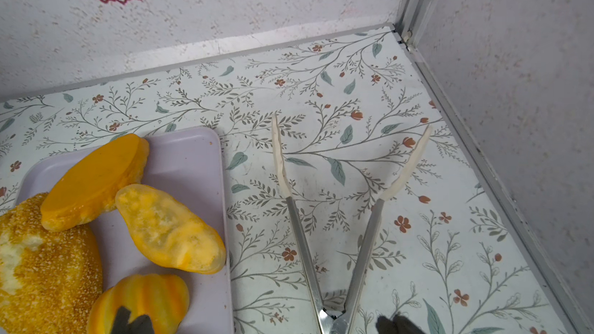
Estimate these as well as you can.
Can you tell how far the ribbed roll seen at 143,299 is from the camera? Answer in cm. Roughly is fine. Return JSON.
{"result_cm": 21}
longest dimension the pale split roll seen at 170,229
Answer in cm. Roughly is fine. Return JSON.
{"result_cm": 13}
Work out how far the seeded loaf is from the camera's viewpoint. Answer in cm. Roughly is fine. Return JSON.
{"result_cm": 22}
